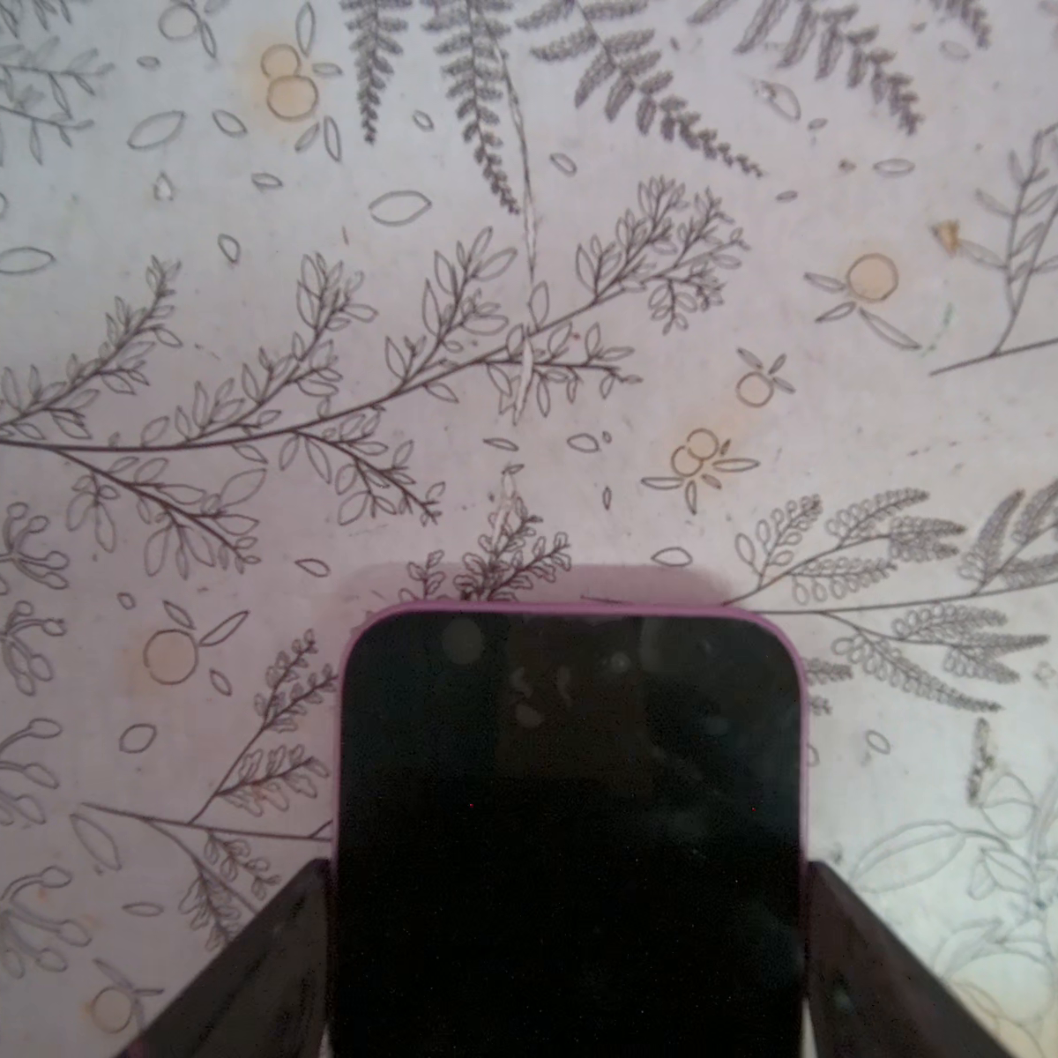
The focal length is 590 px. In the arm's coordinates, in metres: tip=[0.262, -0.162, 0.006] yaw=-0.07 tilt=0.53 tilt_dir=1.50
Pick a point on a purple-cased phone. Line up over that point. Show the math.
Purple-cased phone: at (572, 733)
Spot straight below the gripper: (564, 897)
Offset right in the image ≈ 0.001 m
Offset up in the image ≈ 0.025 m
Image right, in the arm's axes = (cos(yaw), sin(yaw)) = (cos(-0.07), sin(-0.07)) = (0.998, -0.070)
Image up, in the arm's axes = (-sin(yaw), cos(yaw)) = (0.070, 0.998)
Move = offset right · image right + offset up · image up = 0.001 · (0.998, -0.070) + 0.025 · (0.070, 0.998) = (0.003, 0.025) m
Goal = tip + move = (0.262, -0.162) + (0.003, 0.025) = (0.265, -0.137) m
Length of the move = √(0.003² + 0.025²) = 0.025 m
Lined up already (within 0.02 m)? 0.025 ≥ 0.02, so no
